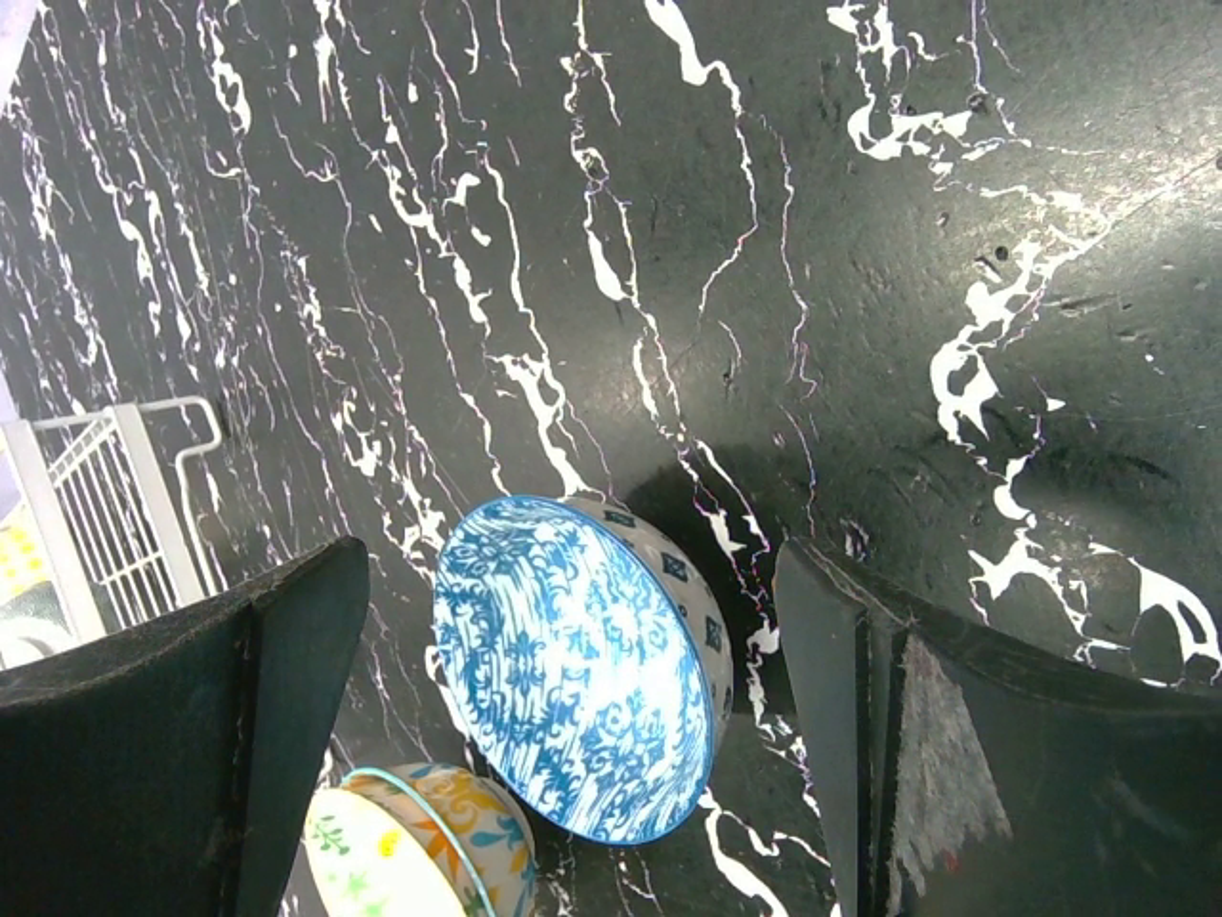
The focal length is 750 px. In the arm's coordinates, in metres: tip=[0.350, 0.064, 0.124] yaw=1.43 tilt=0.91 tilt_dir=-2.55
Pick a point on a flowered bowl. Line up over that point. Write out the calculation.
Flowered bowl: pixel (583, 644)
Where the gripper would land: (810, 454)
Offset right in the picture ≈ -0.081 m
Offset up in the picture ≈ -0.087 m
Picture right, in the arm's axes = (cos(yaw), sin(yaw)) = (cos(1.43), sin(1.43)) = (0.140, 0.990)
Picture up, in the arm's axes = (-sin(yaw), cos(yaw)) = (-0.990, 0.140)
Move = offset right × picture right + offset up × picture up = -0.081 × (0.140, 0.990) + (-0.087) × (-0.990, 0.140) = (0.075, -0.092) m
New position = tip + move = (0.350, 0.064) + (0.075, -0.092) = (0.425, -0.028) m
Distance to move = √(0.075² + (-0.092)²) = 0.119 m
Lined up before moving (within 0.02 m)? 0.119 ≥ 0.02, so no
